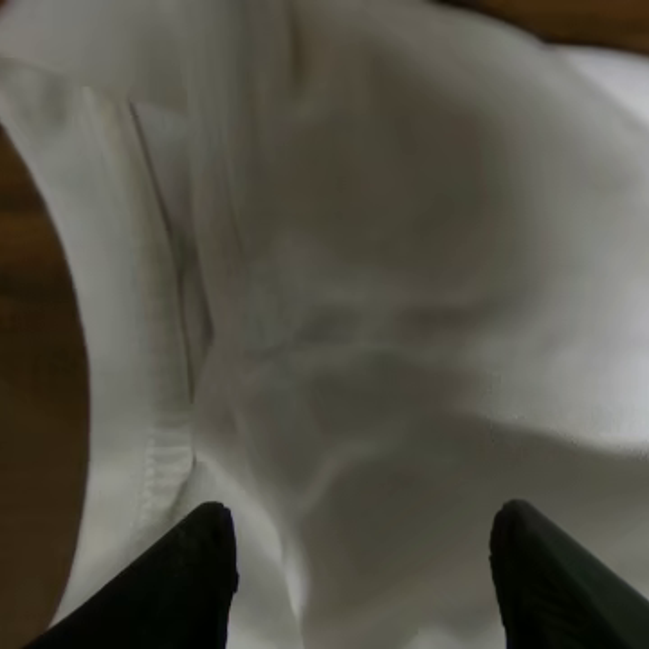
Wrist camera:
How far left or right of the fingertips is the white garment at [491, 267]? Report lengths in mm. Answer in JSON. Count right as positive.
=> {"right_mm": 28}
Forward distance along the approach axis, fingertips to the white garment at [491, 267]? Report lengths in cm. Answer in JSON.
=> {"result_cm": 5}
